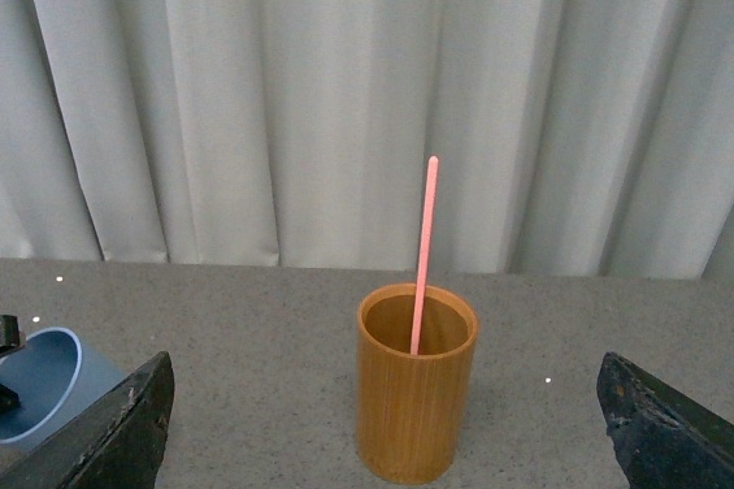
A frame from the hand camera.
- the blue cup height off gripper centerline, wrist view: Down by 7.4 in
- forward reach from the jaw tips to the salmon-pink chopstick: 11.1 in
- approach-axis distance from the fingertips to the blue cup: 7.5 in
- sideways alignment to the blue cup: Left by 8.0 in
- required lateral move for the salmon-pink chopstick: Right
